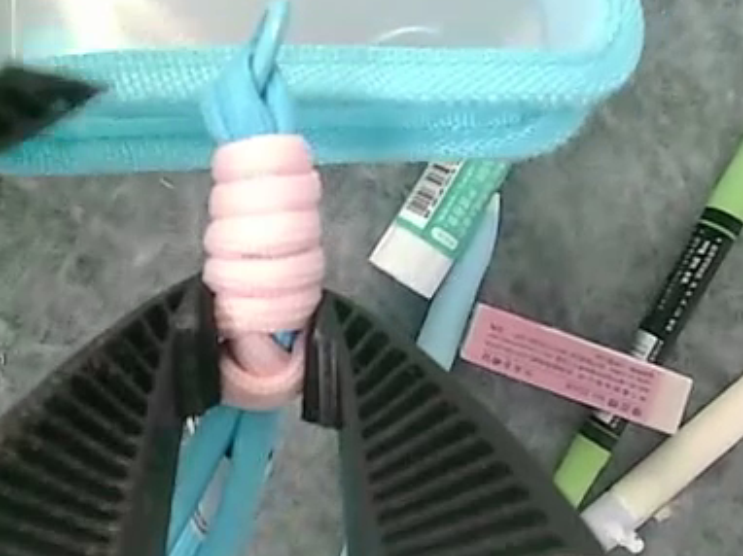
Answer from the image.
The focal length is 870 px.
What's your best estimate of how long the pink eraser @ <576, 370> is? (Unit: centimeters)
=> Estimated 5.9 cm.
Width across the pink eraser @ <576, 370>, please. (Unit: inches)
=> About 0.6 in, judging by the image.
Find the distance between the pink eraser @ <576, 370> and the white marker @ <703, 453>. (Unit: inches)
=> 2.0 in
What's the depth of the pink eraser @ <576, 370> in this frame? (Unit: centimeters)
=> Estimated at 23.4 cm.
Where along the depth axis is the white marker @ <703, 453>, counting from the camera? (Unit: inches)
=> The camera is 9.8 in from the white marker @ <703, 453>.
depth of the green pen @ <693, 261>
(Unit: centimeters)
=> The green pen @ <693, 261> sits about 25.0 cm away.
